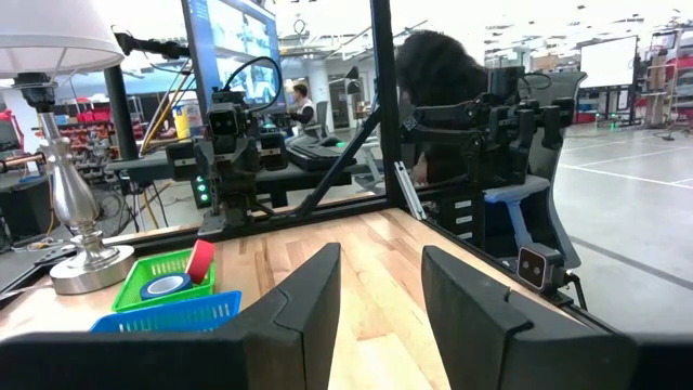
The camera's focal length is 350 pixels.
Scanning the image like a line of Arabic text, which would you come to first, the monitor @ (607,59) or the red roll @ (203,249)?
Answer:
the monitor
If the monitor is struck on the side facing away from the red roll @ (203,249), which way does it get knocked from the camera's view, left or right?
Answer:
left
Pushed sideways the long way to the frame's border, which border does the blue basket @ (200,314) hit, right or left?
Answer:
right
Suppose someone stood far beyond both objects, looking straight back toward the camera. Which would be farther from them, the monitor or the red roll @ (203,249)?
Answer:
the red roll
